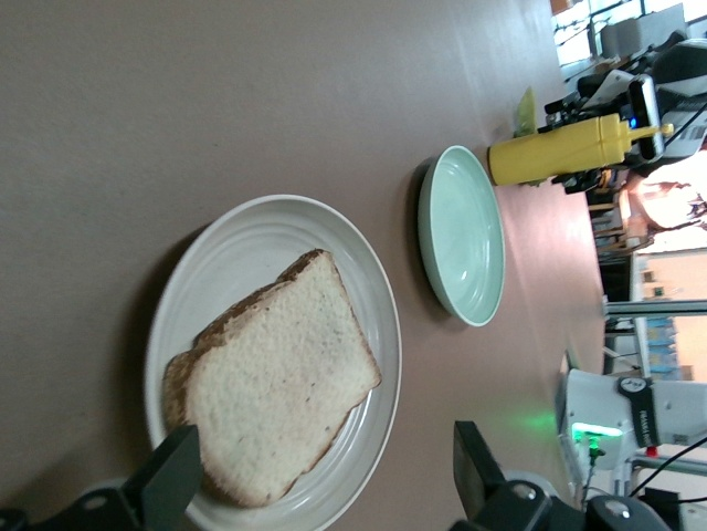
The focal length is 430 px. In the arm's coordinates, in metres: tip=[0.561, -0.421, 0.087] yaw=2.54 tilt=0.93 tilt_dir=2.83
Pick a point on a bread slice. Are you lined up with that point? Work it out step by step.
Bread slice: pixel (271, 381)
Spot straight below the gripper: (208, 411)
Offset right in the picture ≈ 0.040 m
Offset up in the picture ≈ 0.011 m
Picture right, in the arm's axes = (cos(yaw), sin(yaw)) = (cos(2.54), sin(2.54)) = (-0.824, 0.566)
Picture up, in the arm's axes = (-sin(yaw), cos(yaw)) = (-0.566, -0.824)
Move = offset right × picture right + offset up × picture up = 0.040 × (-0.824, 0.566) + 0.011 × (-0.566, -0.824) = (-0.039, 0.014) m
New position = tip + move = (0.561, -0.421) + (-0.039, 0.014) = (0.522, -0.407) m
Distance to move = √((-0.039)² + 0.014²) = 0.041 m
Lined up (within 0.02 m)? 0.041 ≥ 0.02, so no
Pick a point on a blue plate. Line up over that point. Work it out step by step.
Blue plate: pixel (460, 227)
Spot straight below the gripper: (208, 411)
Offset right in the picture ≈ 0.346 m
Offset up in the picture ≈ 0.161 m
Picture right, in the arm's axes = (cos(yaw), sin(yaw)) = (cos(2.54), sin(2.54)) = (-0.824, 0.566)
Picture up, in the arm's axes = (-sin(yaw), cos(yaw)) = (-0.566, -0.824)
Move = offset right × picture right + offset up × picture up = 0.346 × (-0.824, 0.566) + 0.161 × (-0.566, -0.824) = (-0.376, 0.063) m
New position = tip + move = (0.561, -0.421) + (-0.376, 0.063) = (0.185, -0.358) m
Distance to move = √((-0.376)² + 0.063²) = 0.381 m
Already lined up (within 0.02 m)? 0.381 ≥ 0.02, so no
